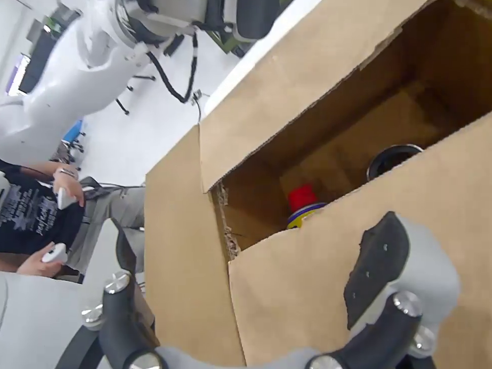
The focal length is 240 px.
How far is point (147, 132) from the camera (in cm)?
250.3
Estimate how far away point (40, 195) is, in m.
0.83
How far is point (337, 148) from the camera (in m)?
0.33
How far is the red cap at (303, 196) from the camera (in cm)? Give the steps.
Real size: about 3.3 cm
Edge pixels: (288, 203), (313, 192)
Size in pixels = sqrt((313 - 288)^2 + (203 - 192)^2) = 27 px
Distance = focal length * real size / size in pixels = 240 * 3.3 / 27 = 29.3 cm
